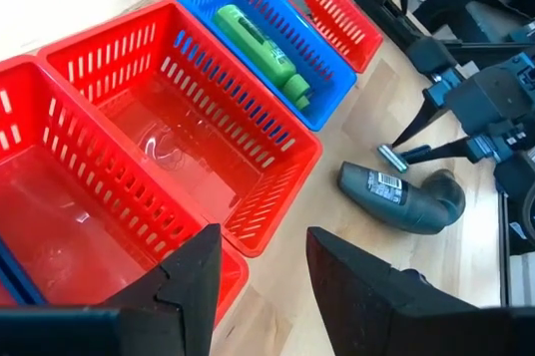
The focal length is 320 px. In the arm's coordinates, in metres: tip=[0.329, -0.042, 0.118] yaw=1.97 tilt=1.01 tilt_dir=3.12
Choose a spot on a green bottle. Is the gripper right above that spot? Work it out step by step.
Green bottle: pixel (247, 36)
Going straight down, the gripper lands at: (151, 296)
Gap right in the picture: about 0.032 m
Gap up in the picture: about 0.197 m
Picture right, in the arm's axes = (cos(yaw), sin(yaw)) = (cos(1.97), sin(1.97)) = (-0.389, 0.921)
Picture up, in the arm's axes = (-sin(yaw), cos(yaw)) = (-0.921, -0.389)
Move = gap right * picture right + gap up * picture up = 0.032 * (-0.389, 0.921) + 0.197 * (-0.921, -0.389) = (-0.194, -0.047) m
Target = tip + move = (0.329, -0.042) + (-0.194, -0.047) = (0.135, -0.089) m
Length of the move = sqrt((-0.194)^2 + (-0.047)^2) = 0.200 m
Lined up (within 0.02 m)? 0.200 >= 0.02, so no
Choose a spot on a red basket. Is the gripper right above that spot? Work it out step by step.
Red basket: pixel (185, 103)
Going straight down, the gripper lands at: (151, 296)
Gap right in the picture: about 0.005 m
Gap up in the picture: about 0.150 m
Picture right, in the arm's axes = (cos(yaw), sin(yaw)) = (cos(1.97), sin(1.97)) = (-0.389, 0.921)
Picture up, in the arm's axes = (-sin(yaw), cos(yaw)) = (-0.921, -0.389)
Move = gap right * picture right + gap up * picture up = 0.005 * (-0.389, 0.921) + 0.150 * (-0.921, -0.389) = (-0.140, -0.054) m
Target = tip + move = (0.329, -0.042) + (-0.140, -0.054) = (0.189, -0.096) m
Length of the move = sqrt((-0.140)^2 + (-0.054)^2) = 0.150 m
Lined up (within 0.02 m)? 0.150 >= 0.02, so no
